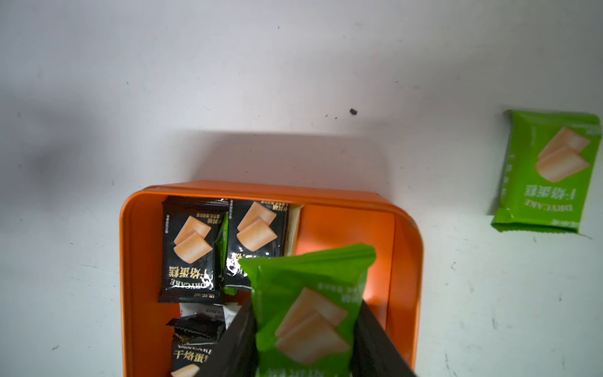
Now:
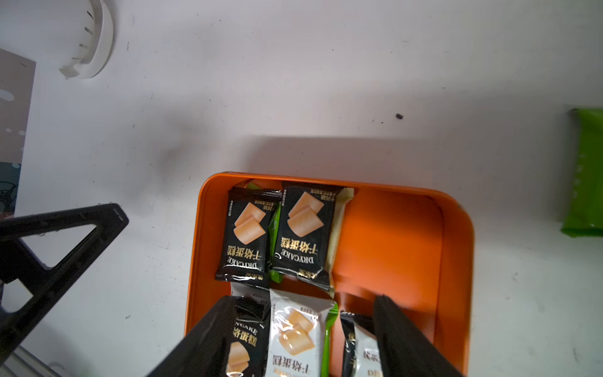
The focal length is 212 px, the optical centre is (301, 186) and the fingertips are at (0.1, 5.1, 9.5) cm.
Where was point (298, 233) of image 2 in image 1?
[250, 247]
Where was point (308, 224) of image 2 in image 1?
[261, 237]
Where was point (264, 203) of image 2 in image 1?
[208, 216]
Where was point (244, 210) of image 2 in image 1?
[185, 225]
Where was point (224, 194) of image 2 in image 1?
[156, 208]
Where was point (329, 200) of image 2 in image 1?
[282, 210]
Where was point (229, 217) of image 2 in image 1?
[167, 234]
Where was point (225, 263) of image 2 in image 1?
[168, 285]
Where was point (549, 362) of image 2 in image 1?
[474, 331]
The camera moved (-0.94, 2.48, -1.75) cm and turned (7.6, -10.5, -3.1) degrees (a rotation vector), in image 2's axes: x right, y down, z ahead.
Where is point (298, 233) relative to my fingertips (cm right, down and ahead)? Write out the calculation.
In image 1: (250, 247)
Lens distortion: small
Corrected for the turn = (250, 247) rotated by (-7.6, 10.5, 3.1) degrees = (284, 275)
Shift in y = 275 − 233 = 42 px
Pixels from centre = 275 − 186 = 89 px
Depth = (focal length × move down − pixels from centre × move ahead) ÷ shift = (212 × 2.48 − 89 × (-1.75)) ÷ 42 = (525.76 − (-155.75)) ÷ 42 = 681.51 ÷ 42 = 16.2 cm
Right of the camera ≈ -0.2 cm
Down from the camera ≈ 3.3 cm
From the fingertips = (right, down, depth) − fingertips = (-0.2, 3.3, 16.2) − (0.1, 5.1, 9.5) = (-0.3, -1.8, 6.7) cm
Is that point where the fingertips would close? no
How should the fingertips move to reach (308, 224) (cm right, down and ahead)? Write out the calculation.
In image 1: (261, 237)
Lens distortion: small
Corrected for the turn = (261, 237) rotated by (-7.6, 10.5, 3.1) degrees = (296, 265)
Shift in y = 265 − 224 = 41 px
Pixels from centre = 265 − 186 = 79 px
Depth = (focal length × move down − pixels from centre × move ahead) ÷ shift = (212 × 2.48 − 79 × (-1.75)) ÷ 41 = (525.76 − (-138.25)) ÷ 41 = 664.01 ÷ 41 = 16.2 cm
Right of the camera ≈ 0.6 cm
Down from the camera ≈ 2.7 cm
From the fingertips = (right, down, depth) − fingertips = (0.6, 2.7, 16.2) − (0.1, 5.1, 9.5) = (0.5, -2.4, 6.7) cm
Is that point where the fingertips would close? no
